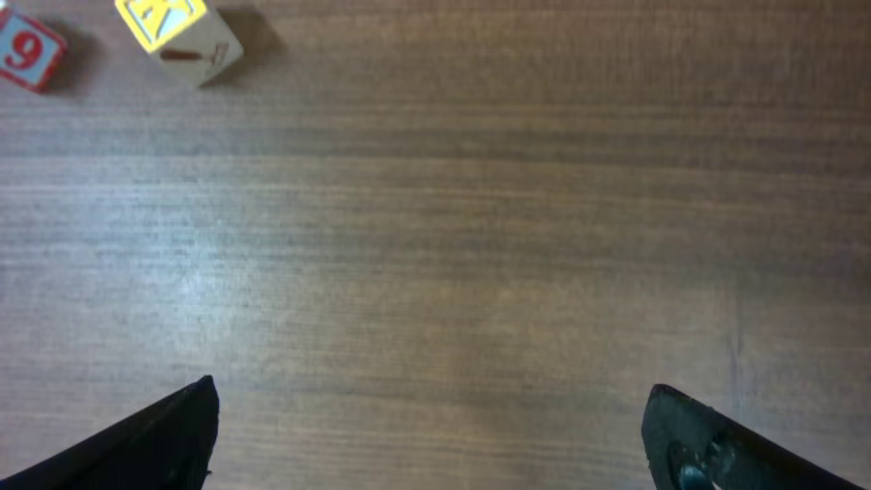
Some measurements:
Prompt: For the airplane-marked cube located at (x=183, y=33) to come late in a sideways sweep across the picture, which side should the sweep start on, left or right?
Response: Right.

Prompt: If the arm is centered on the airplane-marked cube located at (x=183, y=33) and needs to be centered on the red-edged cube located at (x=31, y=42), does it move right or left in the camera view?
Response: Left.

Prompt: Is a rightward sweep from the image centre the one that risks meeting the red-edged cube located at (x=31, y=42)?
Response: No.

